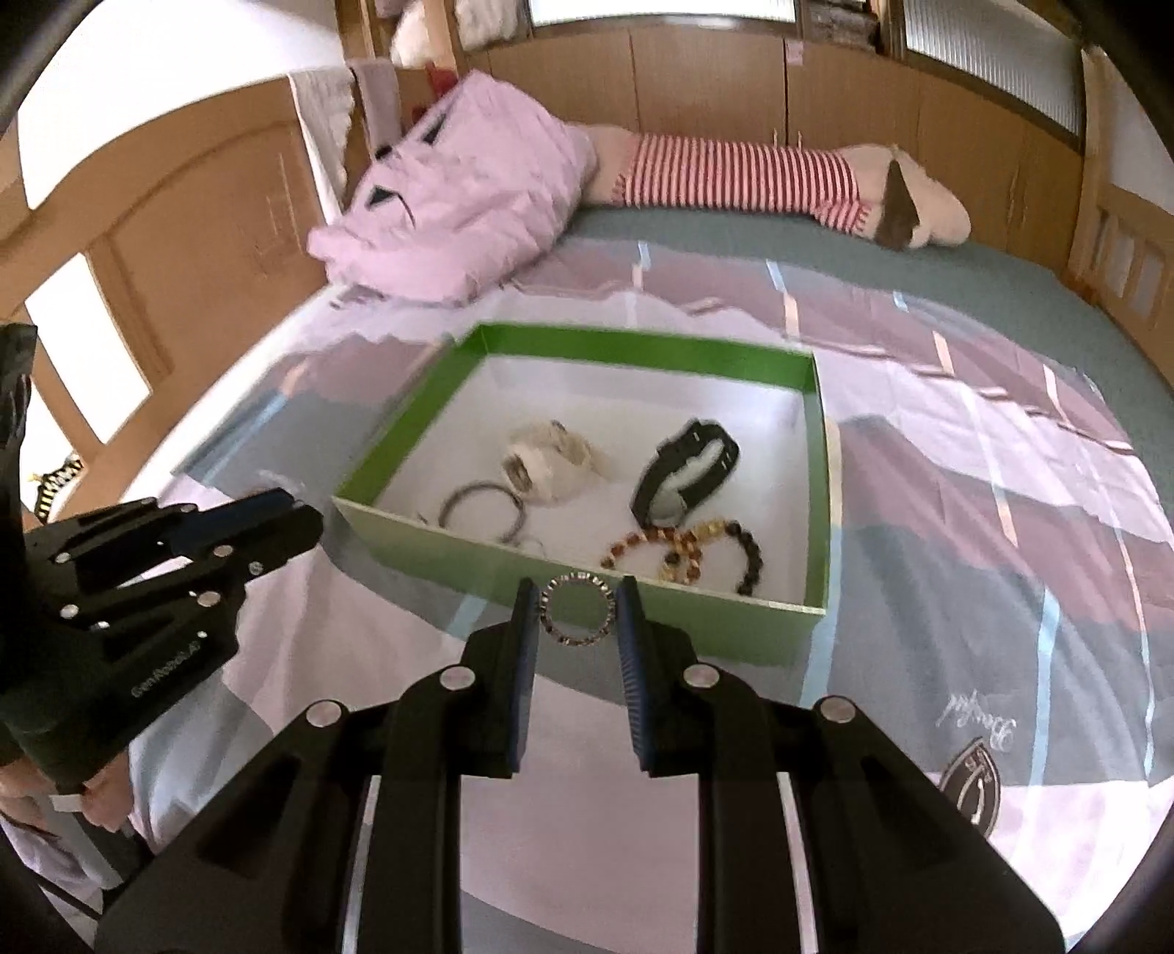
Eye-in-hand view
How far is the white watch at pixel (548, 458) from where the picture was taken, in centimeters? Around 30.1 centimeters.
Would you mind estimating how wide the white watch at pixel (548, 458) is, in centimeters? Somewhere near 6.4 centimeters.
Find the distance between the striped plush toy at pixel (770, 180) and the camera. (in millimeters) I'd say 731 millimeters.
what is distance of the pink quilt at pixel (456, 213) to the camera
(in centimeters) About 57.4 centimeters.
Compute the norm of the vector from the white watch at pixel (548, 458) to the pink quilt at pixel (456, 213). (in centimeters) The distance is about 49.6 centimeters.
